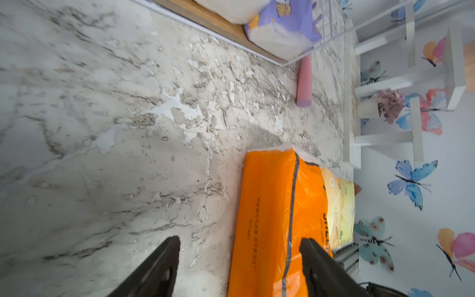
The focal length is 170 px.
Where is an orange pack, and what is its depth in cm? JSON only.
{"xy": [284, 203], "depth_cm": 14.3}
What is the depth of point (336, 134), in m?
0.46
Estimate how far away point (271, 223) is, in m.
0.14
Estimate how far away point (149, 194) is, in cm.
13.0
